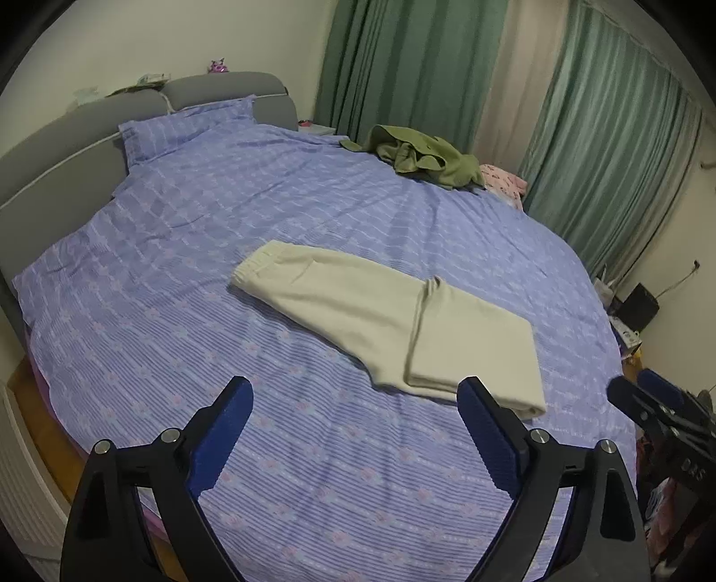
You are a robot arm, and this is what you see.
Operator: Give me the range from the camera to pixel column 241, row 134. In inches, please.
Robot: 32.6 inches
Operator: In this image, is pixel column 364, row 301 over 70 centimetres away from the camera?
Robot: nope
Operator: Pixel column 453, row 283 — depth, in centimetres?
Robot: 63.6 centimetres
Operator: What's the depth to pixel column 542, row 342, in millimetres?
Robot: 567 millimetres
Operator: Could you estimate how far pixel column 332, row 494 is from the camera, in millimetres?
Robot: 301 millimetres
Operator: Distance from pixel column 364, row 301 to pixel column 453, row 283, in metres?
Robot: 0.257 metres
